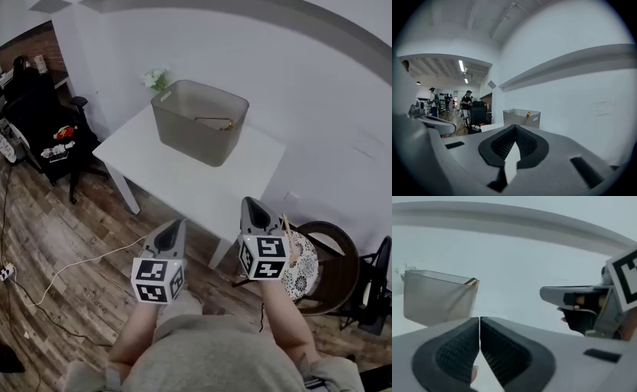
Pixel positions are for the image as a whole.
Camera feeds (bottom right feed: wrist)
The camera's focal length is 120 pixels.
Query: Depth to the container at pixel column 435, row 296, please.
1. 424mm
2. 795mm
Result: 1. 424mm
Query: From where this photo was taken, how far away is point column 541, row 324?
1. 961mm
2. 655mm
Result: 1. 961mm
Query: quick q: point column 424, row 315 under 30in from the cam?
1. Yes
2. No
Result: 1. Yes
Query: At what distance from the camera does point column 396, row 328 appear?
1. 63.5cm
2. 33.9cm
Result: 2. 33.9cm
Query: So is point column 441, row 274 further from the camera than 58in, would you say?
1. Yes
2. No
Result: 2. No
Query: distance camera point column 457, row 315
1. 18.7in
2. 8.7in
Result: 1. 18.7in
